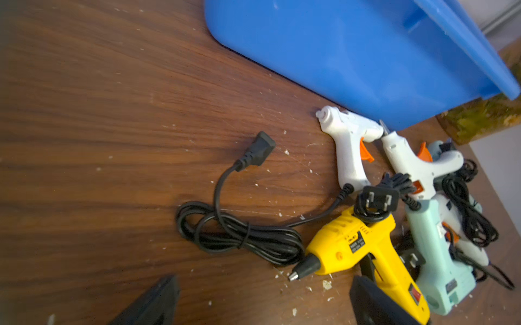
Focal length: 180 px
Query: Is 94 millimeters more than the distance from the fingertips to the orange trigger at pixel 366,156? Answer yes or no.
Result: No
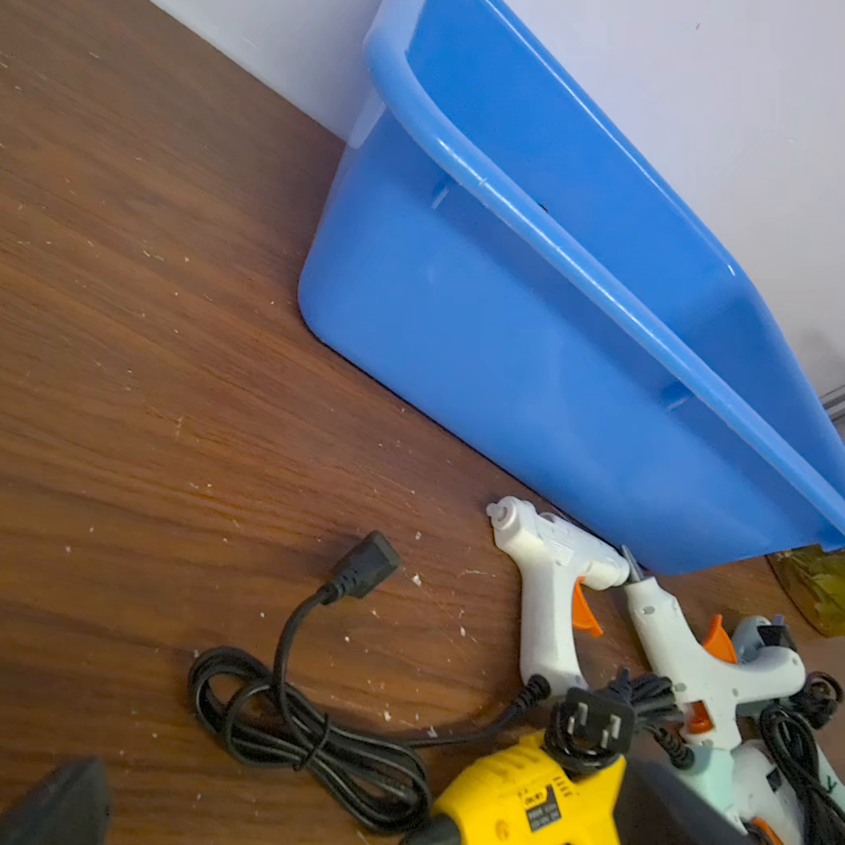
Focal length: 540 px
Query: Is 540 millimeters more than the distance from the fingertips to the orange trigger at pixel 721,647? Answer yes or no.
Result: Yes
